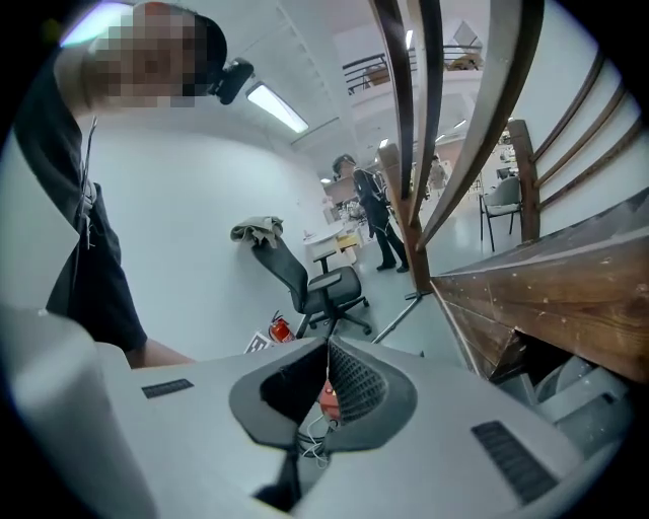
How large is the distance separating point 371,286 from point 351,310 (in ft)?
1.44

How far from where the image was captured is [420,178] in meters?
0.56

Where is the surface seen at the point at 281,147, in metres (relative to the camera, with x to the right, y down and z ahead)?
(-0.843, -2.083, 2.394)

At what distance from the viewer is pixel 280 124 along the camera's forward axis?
6.502 feet

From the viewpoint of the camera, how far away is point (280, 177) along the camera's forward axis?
2083 millimetres

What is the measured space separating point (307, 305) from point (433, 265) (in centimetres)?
155.9

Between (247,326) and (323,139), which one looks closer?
(247,326)

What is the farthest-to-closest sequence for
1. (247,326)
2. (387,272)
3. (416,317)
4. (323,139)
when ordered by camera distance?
(323,139) > (387,272) > (416,317) > (247,326)

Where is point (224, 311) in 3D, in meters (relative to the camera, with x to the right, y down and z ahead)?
(-0.676, 0.339, 0.876)

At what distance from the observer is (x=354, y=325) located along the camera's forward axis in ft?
4.55

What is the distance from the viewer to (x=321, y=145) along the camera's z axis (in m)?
3.38

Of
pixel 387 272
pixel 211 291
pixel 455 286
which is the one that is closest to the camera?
pixel 455 286

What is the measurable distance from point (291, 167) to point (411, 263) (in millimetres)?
2577

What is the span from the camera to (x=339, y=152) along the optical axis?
3707 mm

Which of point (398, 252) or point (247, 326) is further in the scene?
point (398, 252)

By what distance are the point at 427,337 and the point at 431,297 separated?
0.44m

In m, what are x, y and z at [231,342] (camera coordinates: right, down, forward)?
(-0.624, 0.536, 0.841)

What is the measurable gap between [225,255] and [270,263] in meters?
0.35

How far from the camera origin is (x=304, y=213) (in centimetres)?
247.4

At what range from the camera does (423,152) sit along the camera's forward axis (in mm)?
414

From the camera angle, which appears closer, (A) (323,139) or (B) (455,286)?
(B) (455,286)

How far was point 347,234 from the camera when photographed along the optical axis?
1880mm

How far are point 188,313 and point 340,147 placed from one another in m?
4.55
